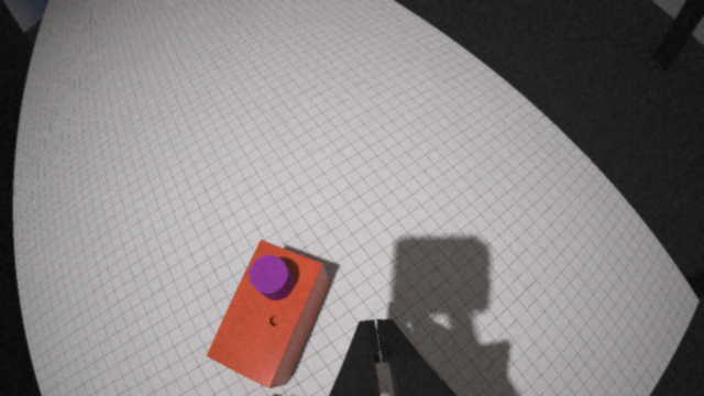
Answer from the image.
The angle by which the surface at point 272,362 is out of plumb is 89°.
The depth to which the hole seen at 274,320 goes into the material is 0.5 cm.
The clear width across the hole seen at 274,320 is 0.6 cm.
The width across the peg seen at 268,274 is 2.2 cm.
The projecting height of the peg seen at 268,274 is 2.1 cm.
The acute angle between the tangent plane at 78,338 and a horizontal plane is 0°.
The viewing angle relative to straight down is 28°.
